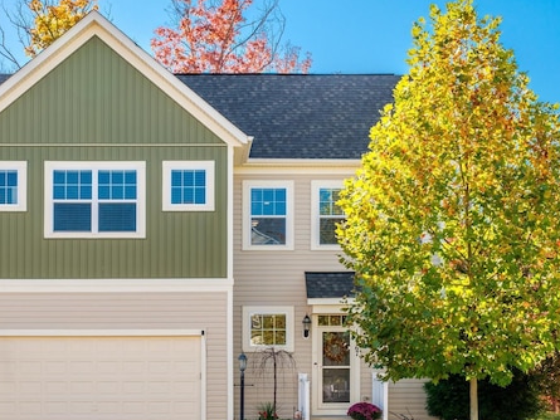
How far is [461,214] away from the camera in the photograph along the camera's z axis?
12.6 meters

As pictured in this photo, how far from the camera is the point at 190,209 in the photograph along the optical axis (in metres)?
16.7

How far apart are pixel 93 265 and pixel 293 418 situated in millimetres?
5148

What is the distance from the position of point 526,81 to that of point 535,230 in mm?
2241

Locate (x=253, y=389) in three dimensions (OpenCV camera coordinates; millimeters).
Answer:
(-542, 3675, 18016)

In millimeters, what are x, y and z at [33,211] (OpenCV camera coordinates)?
(-4638, 35, 16348)

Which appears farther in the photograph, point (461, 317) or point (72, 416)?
point (72, 416)

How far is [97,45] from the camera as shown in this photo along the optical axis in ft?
55.1

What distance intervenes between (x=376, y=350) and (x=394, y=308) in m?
0.93

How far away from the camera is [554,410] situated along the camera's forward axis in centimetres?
2804

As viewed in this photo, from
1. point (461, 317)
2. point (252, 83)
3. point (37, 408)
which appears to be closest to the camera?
point (461, 317)

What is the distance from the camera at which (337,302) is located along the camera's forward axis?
1780 centimetres

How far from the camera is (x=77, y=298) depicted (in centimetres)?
1640

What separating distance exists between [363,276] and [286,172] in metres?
6.12

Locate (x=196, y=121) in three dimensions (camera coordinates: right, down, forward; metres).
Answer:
(-1.59, -1.70, 16.78)

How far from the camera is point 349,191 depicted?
13699 mm

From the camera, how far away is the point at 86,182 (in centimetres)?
1653

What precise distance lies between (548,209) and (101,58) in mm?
8876

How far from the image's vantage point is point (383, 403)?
17767 mm

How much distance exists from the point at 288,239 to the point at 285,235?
0.39 ft

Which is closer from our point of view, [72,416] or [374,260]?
[374,260]

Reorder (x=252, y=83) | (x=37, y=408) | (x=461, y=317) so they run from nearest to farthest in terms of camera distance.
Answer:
(x=461, y=317) < (x=37, y=408) < (x=252, y=83)

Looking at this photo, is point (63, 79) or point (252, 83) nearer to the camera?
point (63, 79)
